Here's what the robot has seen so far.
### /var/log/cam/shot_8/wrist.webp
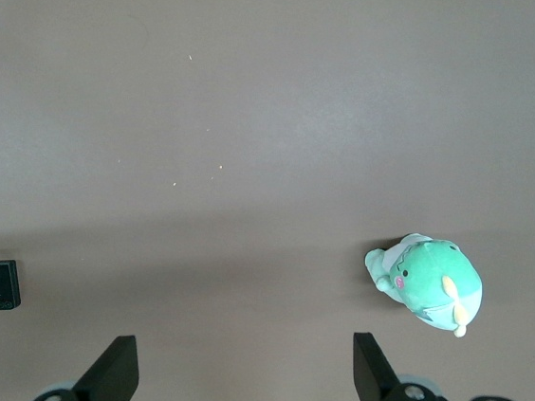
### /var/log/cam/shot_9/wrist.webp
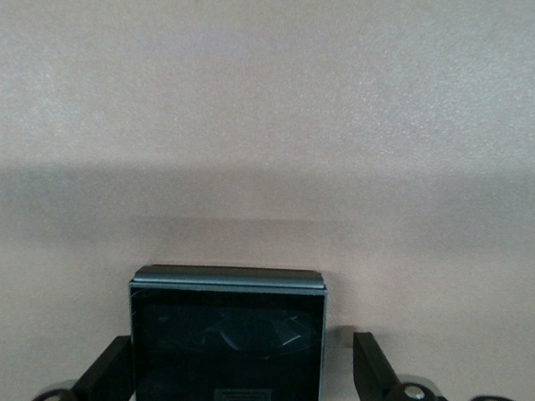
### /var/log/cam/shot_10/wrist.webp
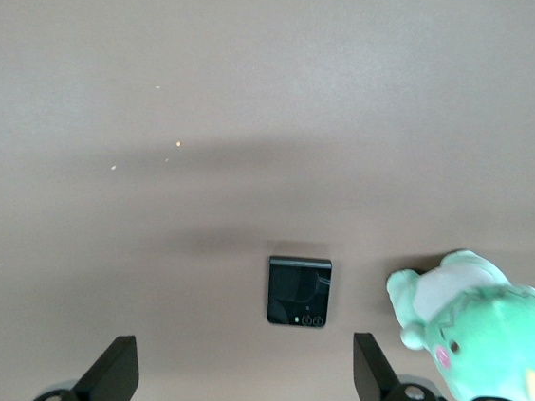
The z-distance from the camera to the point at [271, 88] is 37.9cm.
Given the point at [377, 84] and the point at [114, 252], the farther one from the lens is the point at [114, 252].
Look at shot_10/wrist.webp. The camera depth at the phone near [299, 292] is 42.3cm.
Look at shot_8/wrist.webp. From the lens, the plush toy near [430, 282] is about 43.3cm away.
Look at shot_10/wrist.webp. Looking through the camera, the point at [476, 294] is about 27.8cm away.
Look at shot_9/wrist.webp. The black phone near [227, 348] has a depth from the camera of 13.3cm.
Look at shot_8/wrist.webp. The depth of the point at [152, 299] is 62.9cm.
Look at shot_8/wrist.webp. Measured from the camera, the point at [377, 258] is 57.3cm away.
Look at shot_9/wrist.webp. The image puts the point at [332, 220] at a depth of 14.1cm.
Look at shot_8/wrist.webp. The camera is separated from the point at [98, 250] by 62.2cm.
